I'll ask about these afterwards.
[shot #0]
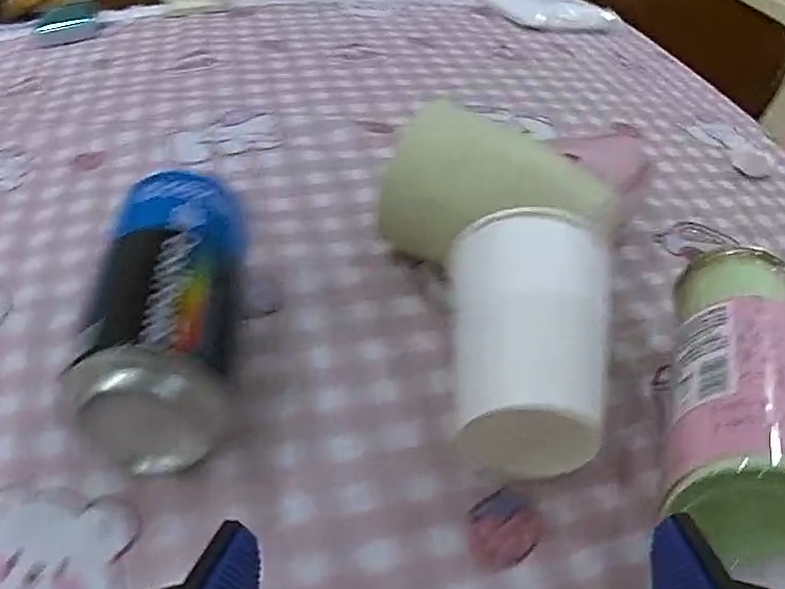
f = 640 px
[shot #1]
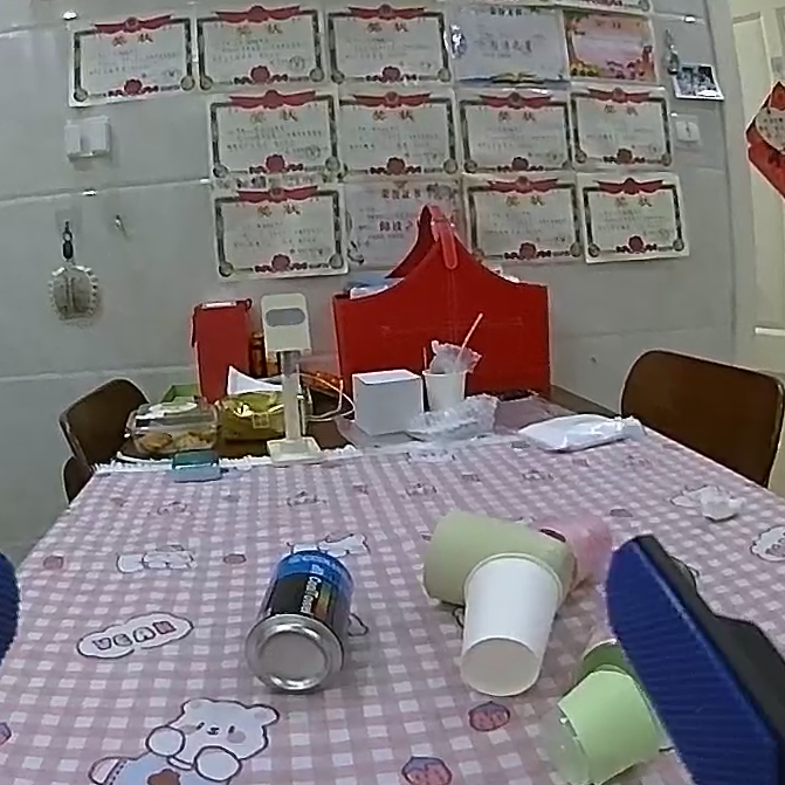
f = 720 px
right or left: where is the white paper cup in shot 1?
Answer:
right
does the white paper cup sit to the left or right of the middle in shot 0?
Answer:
right
